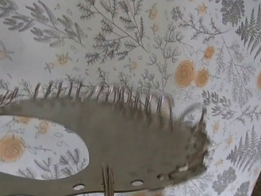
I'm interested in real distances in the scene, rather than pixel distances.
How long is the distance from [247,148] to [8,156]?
1.549 feet

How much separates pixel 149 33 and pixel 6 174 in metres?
0.233

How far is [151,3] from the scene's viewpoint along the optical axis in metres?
0.375

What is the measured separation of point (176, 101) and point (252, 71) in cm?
18.7

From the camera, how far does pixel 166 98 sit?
1.432ft

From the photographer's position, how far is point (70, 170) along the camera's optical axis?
0.363m

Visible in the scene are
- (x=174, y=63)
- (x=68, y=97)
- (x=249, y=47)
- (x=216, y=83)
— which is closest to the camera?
(x=68, y=97)

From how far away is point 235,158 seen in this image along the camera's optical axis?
601 millimetres

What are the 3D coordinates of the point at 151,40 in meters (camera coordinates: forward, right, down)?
(0.390, 0.025, -0.071)

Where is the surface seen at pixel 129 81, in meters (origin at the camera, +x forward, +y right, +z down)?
(0.385, -0.002, -0.020)

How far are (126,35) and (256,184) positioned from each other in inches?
21.59

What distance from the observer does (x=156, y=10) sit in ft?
1.257

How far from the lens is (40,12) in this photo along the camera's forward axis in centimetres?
29.3

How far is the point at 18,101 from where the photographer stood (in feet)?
0.990

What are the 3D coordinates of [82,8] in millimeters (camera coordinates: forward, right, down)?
(320, -50, -93)

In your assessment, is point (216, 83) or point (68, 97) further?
point (216, 83)

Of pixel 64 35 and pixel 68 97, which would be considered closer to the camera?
pixel 64 35

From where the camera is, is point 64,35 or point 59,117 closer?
point 64,35

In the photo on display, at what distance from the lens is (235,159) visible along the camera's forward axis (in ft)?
1.969

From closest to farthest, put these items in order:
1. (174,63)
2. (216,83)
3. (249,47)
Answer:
1. (174,63)
2. (216,83)
3. (249,47)

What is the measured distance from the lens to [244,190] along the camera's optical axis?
662 millimetres

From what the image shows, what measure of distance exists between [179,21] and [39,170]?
255mm

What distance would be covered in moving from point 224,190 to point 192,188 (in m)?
0.109
